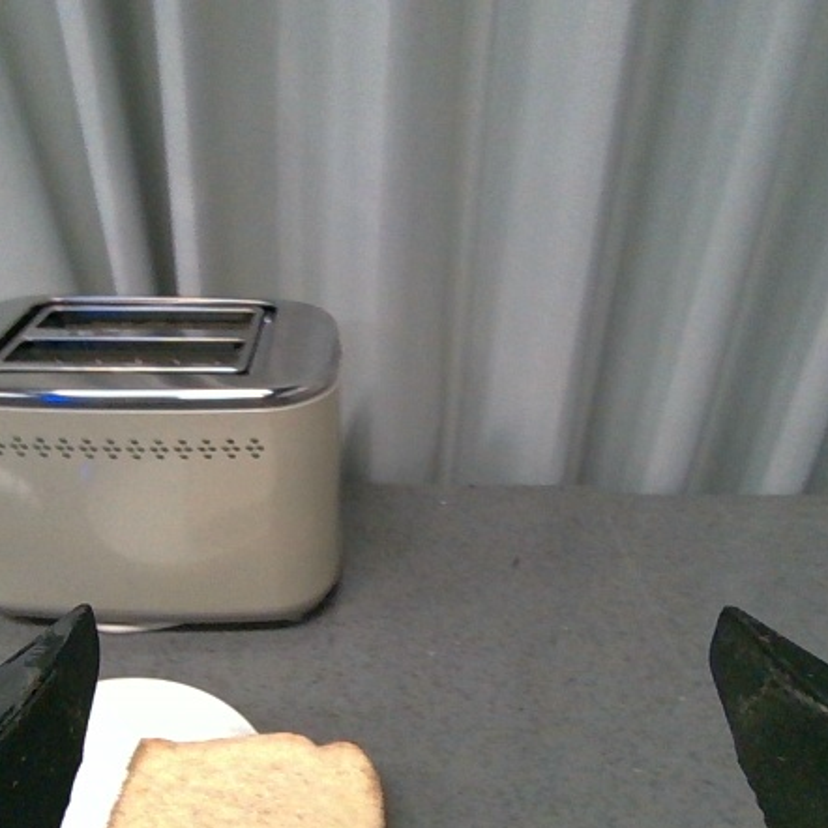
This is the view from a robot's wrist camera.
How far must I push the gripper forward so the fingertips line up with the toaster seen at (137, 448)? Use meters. 0.287 meters.
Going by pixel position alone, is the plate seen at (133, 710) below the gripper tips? Yes.
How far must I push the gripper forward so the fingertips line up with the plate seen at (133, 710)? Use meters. 0.224 meters.
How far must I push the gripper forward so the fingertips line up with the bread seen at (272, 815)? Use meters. 0.143 meters.
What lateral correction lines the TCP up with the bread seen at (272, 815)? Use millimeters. Left 35 millimeters.
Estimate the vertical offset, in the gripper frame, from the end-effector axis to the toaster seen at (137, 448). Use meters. Down 0.134 meters.
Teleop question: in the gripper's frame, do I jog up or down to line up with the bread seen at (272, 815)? Down.
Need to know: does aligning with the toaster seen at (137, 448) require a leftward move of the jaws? Yes.
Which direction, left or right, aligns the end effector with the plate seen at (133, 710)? Left.
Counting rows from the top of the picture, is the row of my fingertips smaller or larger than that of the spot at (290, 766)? Smaller.
